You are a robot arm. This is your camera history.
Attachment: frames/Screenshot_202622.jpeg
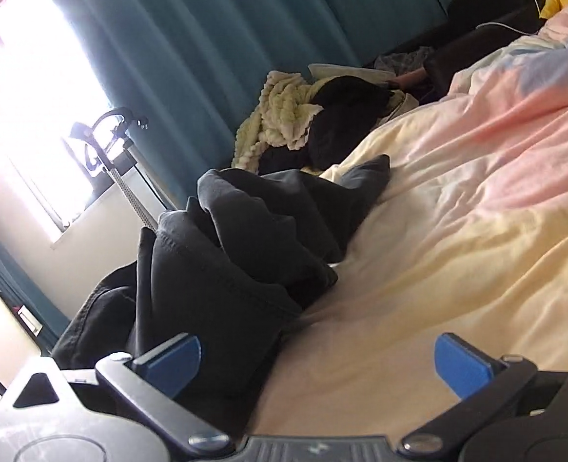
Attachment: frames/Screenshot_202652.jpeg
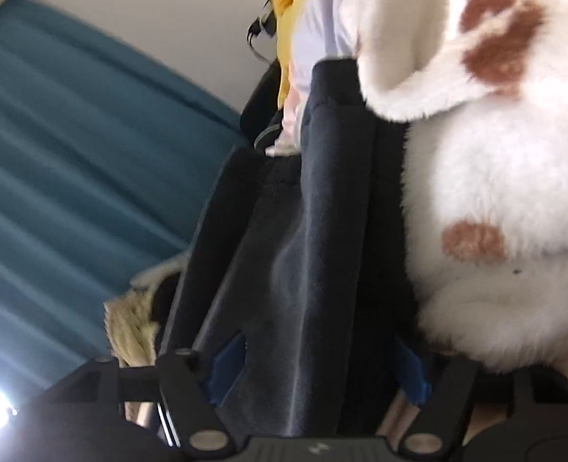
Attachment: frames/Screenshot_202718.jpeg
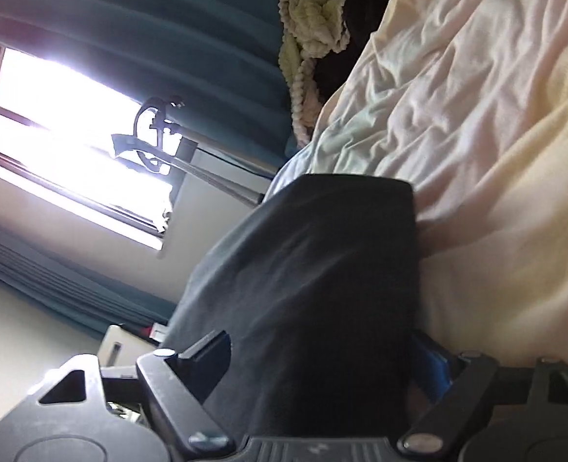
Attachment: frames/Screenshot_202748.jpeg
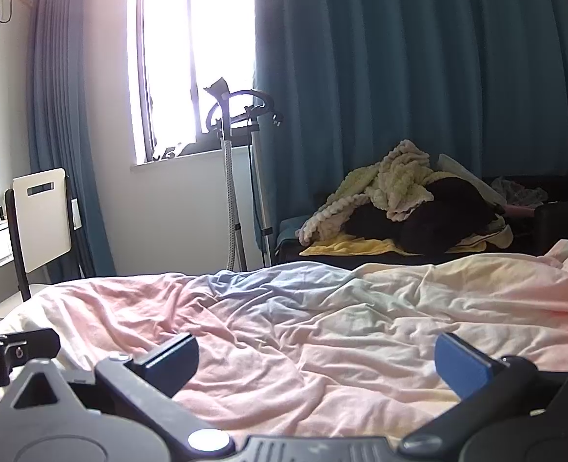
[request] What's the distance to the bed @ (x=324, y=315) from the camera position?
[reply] 0.53 m
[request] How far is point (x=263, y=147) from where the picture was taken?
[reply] 1.43 m
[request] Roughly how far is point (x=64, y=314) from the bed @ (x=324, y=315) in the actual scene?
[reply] 0.46 m
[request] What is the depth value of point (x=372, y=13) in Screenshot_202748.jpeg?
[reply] 1.41 m
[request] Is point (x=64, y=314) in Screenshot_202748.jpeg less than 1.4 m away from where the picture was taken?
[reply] yep
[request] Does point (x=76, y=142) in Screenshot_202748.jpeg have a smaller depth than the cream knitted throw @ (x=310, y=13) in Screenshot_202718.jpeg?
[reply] nope
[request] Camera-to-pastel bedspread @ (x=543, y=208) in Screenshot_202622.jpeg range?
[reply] 0.26 m
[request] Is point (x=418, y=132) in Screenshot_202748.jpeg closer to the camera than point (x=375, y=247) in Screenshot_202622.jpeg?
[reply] nope
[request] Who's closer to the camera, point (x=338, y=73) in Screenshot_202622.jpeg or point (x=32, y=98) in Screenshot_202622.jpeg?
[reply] point (x=338, y=73) in Screenshot_202622.jpeg
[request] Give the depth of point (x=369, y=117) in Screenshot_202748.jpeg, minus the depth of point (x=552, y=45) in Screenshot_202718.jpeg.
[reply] 1.43 m
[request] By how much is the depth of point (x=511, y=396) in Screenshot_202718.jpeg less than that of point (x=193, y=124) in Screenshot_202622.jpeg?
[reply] 1.46 m
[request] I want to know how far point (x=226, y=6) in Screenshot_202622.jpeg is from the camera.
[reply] 1.36 m
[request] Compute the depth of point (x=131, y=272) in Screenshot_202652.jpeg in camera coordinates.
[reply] 1.43 m
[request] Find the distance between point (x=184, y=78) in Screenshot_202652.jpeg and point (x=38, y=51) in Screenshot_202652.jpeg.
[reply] 0.83 m
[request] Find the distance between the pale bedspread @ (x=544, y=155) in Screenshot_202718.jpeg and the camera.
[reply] 0.12 m
